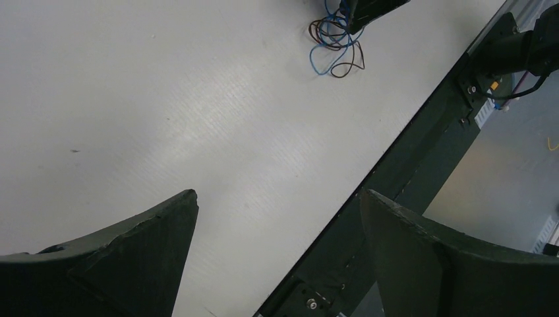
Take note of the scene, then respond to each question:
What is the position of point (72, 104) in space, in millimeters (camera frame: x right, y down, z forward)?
(-198, -52, 264)

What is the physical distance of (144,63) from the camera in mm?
286

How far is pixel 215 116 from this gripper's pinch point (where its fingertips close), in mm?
198

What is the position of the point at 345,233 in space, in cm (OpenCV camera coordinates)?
(8.7, 10.3, 40.6)

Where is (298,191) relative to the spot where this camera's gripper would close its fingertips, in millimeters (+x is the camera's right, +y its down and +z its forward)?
(21, 21, 221)

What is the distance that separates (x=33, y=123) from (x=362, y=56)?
14.95 inches

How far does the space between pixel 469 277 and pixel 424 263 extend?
0.067 feet

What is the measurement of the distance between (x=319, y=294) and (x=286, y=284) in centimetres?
5.6

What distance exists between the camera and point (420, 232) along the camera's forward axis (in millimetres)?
88

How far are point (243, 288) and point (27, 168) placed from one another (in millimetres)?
254

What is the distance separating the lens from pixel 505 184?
1.863 ft

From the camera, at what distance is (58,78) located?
0.848ft

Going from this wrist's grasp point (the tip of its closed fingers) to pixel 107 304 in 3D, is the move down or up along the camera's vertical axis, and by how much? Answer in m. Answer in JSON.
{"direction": "down", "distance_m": 0.019}

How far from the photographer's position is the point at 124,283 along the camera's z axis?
0.081 m

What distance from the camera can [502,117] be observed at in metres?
0.545

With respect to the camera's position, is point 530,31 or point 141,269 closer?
point 141,269

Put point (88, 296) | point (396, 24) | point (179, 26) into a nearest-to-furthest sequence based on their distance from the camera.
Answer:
1. point (88, 296)
2. point (179, 26)
3. point (396, 24)

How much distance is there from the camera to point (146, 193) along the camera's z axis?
0.297 metres

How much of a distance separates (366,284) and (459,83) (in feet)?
1.196

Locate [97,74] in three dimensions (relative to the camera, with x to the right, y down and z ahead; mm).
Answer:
(-178, -83, 271)

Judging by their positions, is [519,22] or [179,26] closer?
[179,26]

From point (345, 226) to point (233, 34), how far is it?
289 millimetres

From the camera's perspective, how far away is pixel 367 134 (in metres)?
0.410

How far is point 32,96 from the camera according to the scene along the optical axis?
252mm

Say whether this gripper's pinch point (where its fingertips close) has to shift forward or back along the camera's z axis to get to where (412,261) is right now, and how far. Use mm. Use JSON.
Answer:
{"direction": "back", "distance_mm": 58}

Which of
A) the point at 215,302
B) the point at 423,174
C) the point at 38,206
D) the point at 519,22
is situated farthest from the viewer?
the point at 519,22

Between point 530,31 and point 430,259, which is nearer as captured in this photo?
point 430,259
